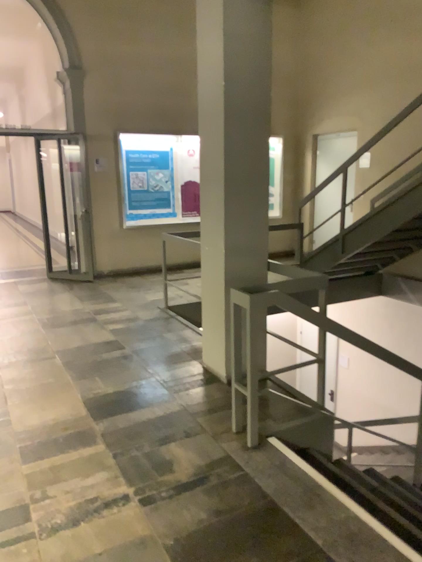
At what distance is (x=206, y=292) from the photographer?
3504mm

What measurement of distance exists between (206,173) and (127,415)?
1.71 metres

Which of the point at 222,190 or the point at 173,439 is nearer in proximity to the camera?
the point at 173,439

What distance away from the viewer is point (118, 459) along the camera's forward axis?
2.53 meters

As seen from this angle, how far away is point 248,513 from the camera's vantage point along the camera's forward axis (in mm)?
2105

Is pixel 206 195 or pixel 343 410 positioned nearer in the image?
pixel 206 195

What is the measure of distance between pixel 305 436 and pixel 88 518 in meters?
1.42

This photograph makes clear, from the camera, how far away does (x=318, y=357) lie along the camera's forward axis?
121 inches

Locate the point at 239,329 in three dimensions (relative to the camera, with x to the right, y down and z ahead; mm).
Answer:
(179, 331, 2789)

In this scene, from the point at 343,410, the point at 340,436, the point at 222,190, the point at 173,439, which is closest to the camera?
the point at 173,439

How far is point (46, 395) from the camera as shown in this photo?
10.8 feet

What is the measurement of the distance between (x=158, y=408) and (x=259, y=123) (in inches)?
81.2

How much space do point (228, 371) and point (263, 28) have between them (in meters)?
2.36

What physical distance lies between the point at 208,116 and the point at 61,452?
90.0 inches

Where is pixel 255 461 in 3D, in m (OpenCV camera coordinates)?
(0.24, 1.01, 2.50)

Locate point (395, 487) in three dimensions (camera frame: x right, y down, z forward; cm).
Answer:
(113, 129, 280)

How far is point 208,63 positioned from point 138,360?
2.36 m

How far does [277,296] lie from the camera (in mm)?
2641

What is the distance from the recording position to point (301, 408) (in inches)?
112

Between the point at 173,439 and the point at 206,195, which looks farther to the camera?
the point at 206,195

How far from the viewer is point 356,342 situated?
2.87m

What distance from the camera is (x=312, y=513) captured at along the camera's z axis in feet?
6.87

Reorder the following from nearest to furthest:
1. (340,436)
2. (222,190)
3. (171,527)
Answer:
(171,527)
(222,190)
(340,436)
